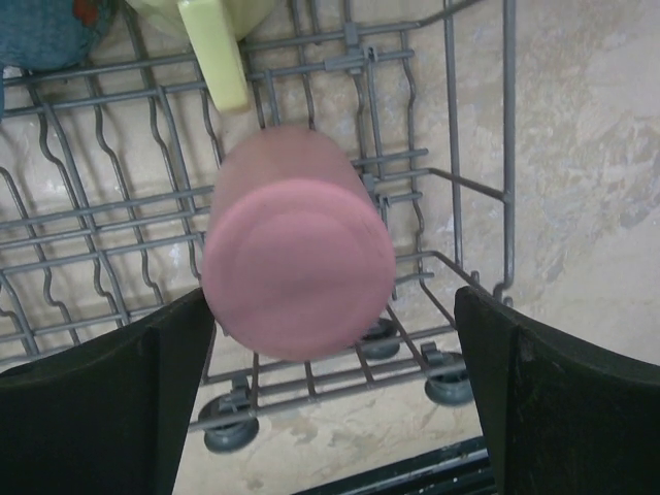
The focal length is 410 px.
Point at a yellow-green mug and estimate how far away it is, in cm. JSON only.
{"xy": [213, 25], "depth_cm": 14.7}
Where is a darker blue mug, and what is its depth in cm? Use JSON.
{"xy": [46, 35], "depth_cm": 17.0}
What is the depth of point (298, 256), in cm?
12.3
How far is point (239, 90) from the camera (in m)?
0.173
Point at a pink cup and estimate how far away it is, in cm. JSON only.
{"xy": [299, 270], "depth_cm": 12.5}
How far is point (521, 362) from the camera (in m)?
0.097
